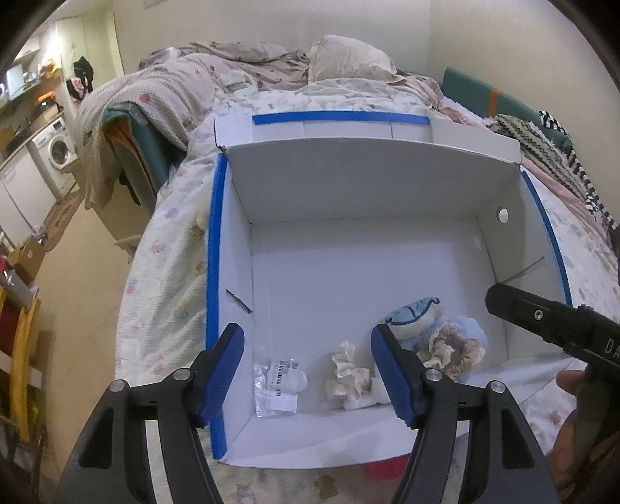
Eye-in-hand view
The surface at [420, 92] appears at a camera distance of 767 millimetres.
Between the surface at [114, 190] and the surface at [341, 455], the distance is 884 millimetres.
In this image, the depth of the surface at [114, 190] is roughly 575 millimetres.
